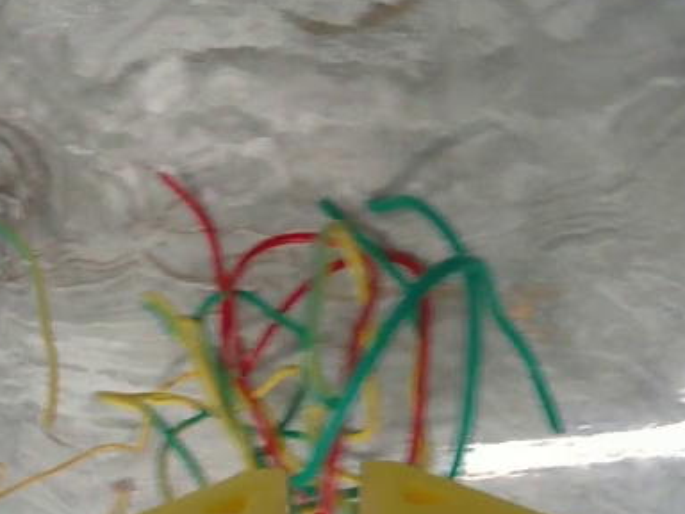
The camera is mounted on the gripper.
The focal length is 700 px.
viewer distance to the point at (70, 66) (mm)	240
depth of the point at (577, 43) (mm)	148
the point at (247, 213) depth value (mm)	214
